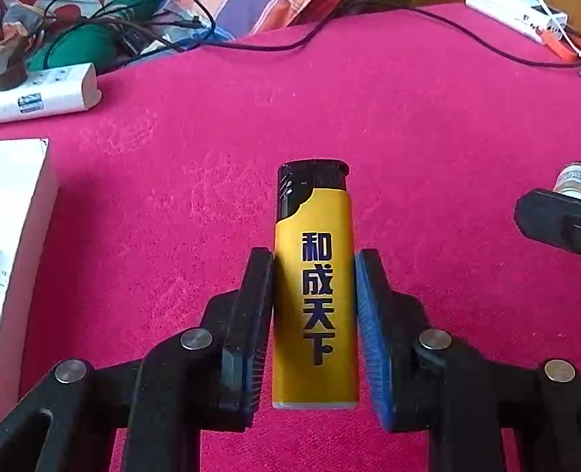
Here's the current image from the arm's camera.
- Find the difference in distance from the camera, the pink tablecloth @ (452, 140) versus the yellow lighter @ (315, 294). (Unit: inches) Number only.
= 7.7
- Along the viewing direction, how far away is the power strip @ (36, 95) in inches? Number only.
= 11.6
- Say the depth of the spot at (395, 466). (Unit: inches) Number only.
= 6.4
- Going by depth from the camera, is the spot at (430, 19) the nearer one relative to the spot at (248, 167)? (yes/no)
= No.
- How much distance separates the camera from the spot at (424, 194) in inches? Number only.
= 10.7
- How far from the camera would you say the spot at (565, 28) is in inches? Number only.
= 17.1
- What's the distance from my viewpoint to the spot at (523, 22) in inches? Number only.
= 17.7
